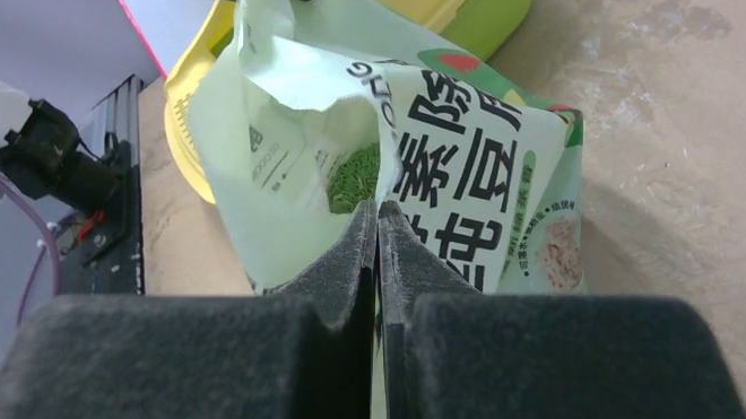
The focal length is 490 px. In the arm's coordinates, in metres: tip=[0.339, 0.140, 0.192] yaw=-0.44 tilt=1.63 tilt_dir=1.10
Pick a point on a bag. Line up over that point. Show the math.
Bag: pixel (336, 85)
Going straight down, the gripper lands at: (541, 380)
Error right in the image ≈ -0.003 m
Error up in the image ≈ 0.037 m
Image right, in the arm's axes = (cos(yaw), sin(yaw)) = (cos(-0.44), sin(-0.44)) = (0.905, -0.426)
Image up, in the arm's axes = (-sin(yaw), cos(yaw)) = (0.426, 0.905)
Move = error right * image right + error up * image up = -0.003 * (0.905, -0.426) + 0.037 * (0.426, 0.905) = (0.013, 0.035) m
Goal = tip + move = (0.339, 0.140) + (0.013, 0.035) = (0.352, 0.175) m
Distance to move = sqrt(0.013^2 + 0.035^2) = 0.037 m
Lined up before the move (within 0.02 m)? 0.037 >= 0.02, so no
